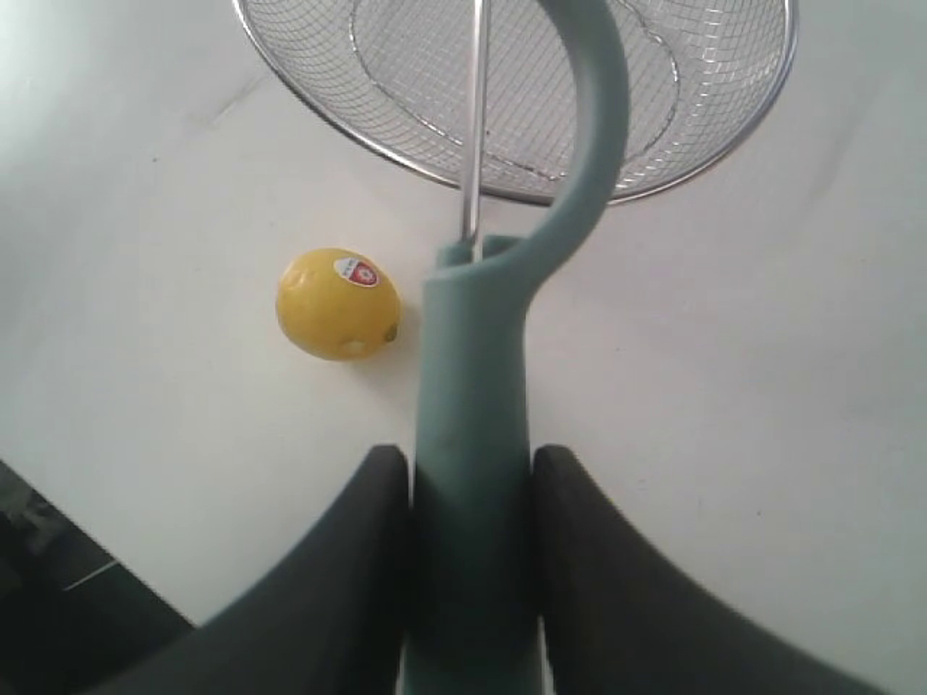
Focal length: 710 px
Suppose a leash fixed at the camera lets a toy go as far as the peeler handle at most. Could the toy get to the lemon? No.
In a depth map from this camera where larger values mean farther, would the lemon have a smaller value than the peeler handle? No.
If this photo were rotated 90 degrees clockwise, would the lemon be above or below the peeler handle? Above.
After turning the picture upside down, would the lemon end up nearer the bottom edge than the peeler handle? Yes.
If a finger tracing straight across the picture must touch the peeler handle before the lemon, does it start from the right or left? Right.
